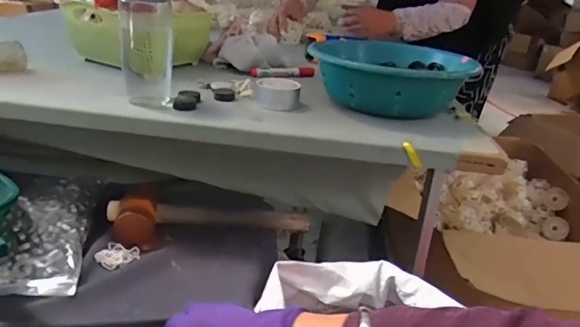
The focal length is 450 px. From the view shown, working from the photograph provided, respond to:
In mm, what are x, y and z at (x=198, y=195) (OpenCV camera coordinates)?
(-167, 59, 822)

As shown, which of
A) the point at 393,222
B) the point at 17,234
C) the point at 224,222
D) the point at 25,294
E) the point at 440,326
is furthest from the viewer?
the point at 393,222

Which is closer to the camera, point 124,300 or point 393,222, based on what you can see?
point 124,300

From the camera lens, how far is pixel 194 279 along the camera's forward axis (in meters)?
0.589

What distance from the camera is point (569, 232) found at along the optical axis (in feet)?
4.297

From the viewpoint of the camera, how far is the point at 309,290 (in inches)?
22.11

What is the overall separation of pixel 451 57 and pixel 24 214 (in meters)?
0.706

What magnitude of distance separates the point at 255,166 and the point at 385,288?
0.999ft

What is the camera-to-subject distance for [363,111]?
676 millimetres

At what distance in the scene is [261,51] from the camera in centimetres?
94.8

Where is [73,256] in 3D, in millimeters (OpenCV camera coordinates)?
(-277, 119, 576)

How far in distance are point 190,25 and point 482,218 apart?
0.965m

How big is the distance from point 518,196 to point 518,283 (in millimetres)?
469

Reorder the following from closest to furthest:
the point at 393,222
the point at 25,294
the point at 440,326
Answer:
the point at 440,326 < the point at 25,294 < the point at 393,222

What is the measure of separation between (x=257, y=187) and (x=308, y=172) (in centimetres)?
9.7

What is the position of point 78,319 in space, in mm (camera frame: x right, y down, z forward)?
(-238, 176, 506)

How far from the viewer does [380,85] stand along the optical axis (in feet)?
2.080

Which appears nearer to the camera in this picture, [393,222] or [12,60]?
[12,60]

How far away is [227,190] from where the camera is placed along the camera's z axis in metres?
0.785

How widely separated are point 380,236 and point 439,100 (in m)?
0.700

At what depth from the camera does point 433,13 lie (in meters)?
1.352

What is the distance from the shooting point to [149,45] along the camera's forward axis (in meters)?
0.625
